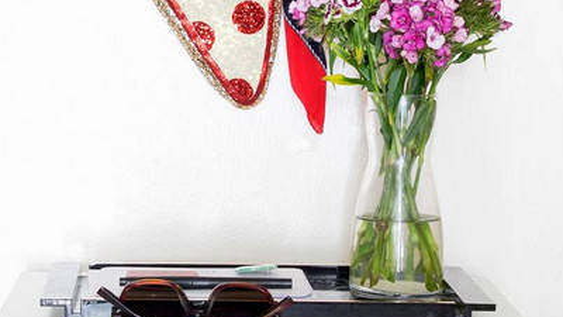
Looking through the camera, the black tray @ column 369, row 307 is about 5.3 ft away.
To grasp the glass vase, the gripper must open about 0.2 ft.
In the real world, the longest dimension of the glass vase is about 0.6 ft.
